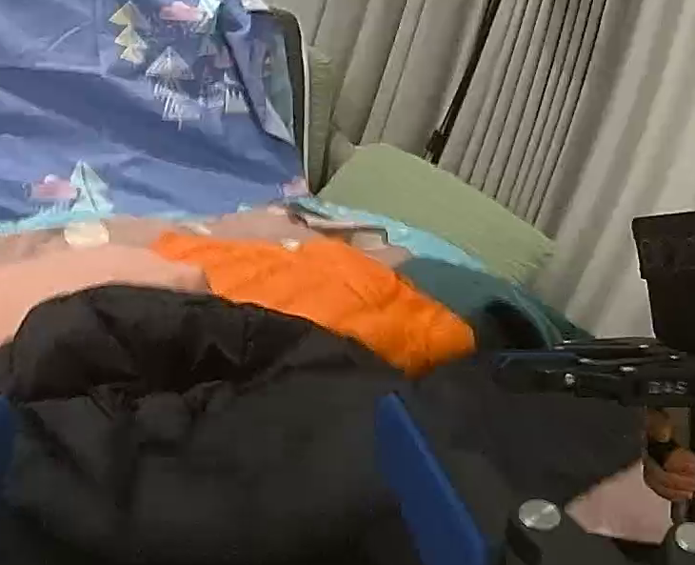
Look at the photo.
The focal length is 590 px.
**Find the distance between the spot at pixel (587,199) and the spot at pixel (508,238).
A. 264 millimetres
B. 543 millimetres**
A

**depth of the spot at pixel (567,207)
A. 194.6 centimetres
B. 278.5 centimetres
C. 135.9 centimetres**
C

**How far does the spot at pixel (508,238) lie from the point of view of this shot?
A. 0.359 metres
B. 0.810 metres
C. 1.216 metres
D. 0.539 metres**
C

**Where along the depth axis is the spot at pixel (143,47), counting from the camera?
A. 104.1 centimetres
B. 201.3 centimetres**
A

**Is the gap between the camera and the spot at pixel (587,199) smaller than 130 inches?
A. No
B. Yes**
B

